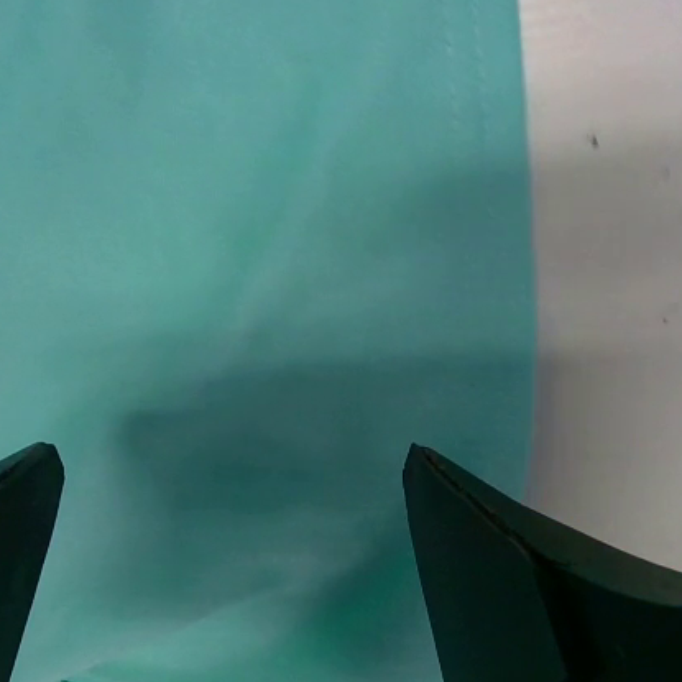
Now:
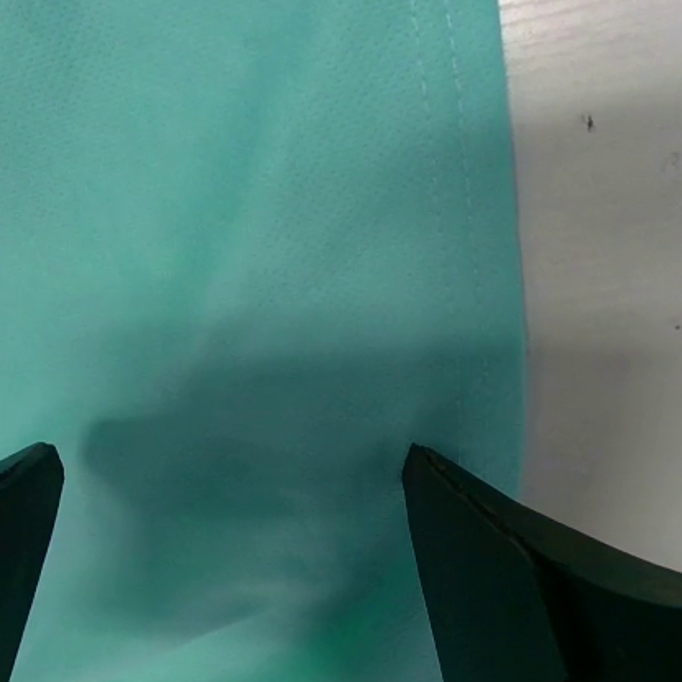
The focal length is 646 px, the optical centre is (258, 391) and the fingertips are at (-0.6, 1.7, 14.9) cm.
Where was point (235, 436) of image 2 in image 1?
[261, 429]
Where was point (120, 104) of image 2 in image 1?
[179, 111]
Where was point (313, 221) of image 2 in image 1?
[349, 227]
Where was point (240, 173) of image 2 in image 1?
[286, 181]
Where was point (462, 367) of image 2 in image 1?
[475, 372]
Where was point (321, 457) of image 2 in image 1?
[338, 451]
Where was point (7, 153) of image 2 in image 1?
[70, 152]
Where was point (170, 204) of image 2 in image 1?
[218, 208]
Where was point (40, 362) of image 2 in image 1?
[80, 355]
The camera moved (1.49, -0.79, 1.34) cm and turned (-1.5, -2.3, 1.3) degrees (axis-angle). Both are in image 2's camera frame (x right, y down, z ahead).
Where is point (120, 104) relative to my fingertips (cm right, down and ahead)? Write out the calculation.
Same point in image 1: (179, 111)
Lens distortion: small
With the camera's turn undone = (179, 111) rotated by (1.5, 2.3, -1.3) degrees = (198, 94)
Shift in x = 198 − 120 = 78 px
Pixels from centre = 198 − 258 = -60 px
Depth = (focal length × move right − pixels from centre × move ahead) / shift = (646 × 1.49 − (-60) × 1.34) / 78 = (962.54 − (-80.4)) / 78 = 1042.94 / 78 = 13.4 cm
Right of the camera = (x − centre x) × depth / focal length = (120 − 258) × 13.4 / 646 = -2.9 cm
Down from the camera = (y − centre y) × depth / focal length = (104 − 391) × 13.4 / 646 = -6.0 cm
Offset = (right, down, depth) − fingertips = (-2.9, -6.0, 13.4) − (-0.6, 1.7, 14.9) = (-2.3, -7.7, -1.5) cm
If I closed now, would that point be between the fingertips? no
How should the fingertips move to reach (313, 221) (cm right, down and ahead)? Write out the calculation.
Same point in image 1: (349, 227)
Lens distortion: small
With the camera's turn undone = (349, 227) rotated by (1.5, 2.3, -1.3) degrees = (372, 205)
Shift in x = 372 − 313 = 59 px
Pixels from centre = 372 − 258 = 114 px
Depth = (focal length × move right − pixels from centre × move ahead) / shift = (646 × 1.49 − 114 × 1.34) / 59 = (962.54 − 152.76) / 59 = 809.78 / 59 = 13.7 cm
Right of the camera = (x − centre x) × depth / focal length = (313 − 258) × 13.7 / 646 = 1.2 cm
Down from the camera = (y − centre y) × depth / focal length = (221 − 391) × 13.7 / 646 = -3.6 cm
Offset = (right, down, depth) − fingertips = (1.2, -3.6, 13.7) − (-0.6, 1.7, 14.9) = (1.8, -5.3, -1.2) cm
If I closed now, would that point be between the fingertips? no
